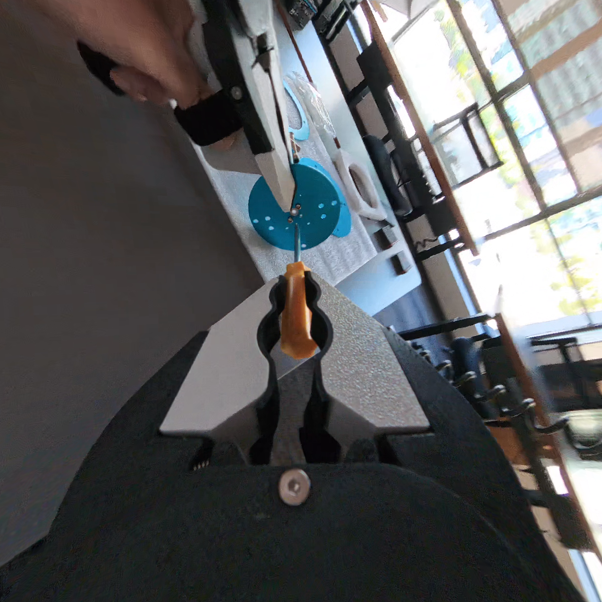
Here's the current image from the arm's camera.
[request] How far is the spot at 598,497 from where the picture was taken? [cm] Number only.
[reply] 293.0
[request] Which is closer: the spot at 437,169, the spot at 50,217?
[reply] spot at 50,217
[request] Which sits further from the lens, the spot at 333,54 or the spot at 205,106?
[reply] spot at 333,54
[request] What's the distance to the spot at 529,396 from the camera position? [cm] Number only.
[reply] 110.6
[request] Need depth of the spot at 402,227 from the camera. [cm] Number only.
[reply] 314.4
